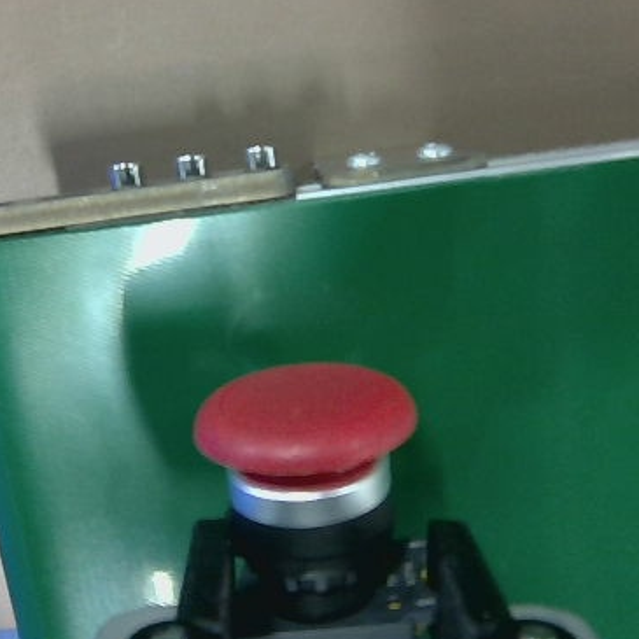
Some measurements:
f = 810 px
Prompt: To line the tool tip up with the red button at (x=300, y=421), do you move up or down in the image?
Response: Move up in the image.

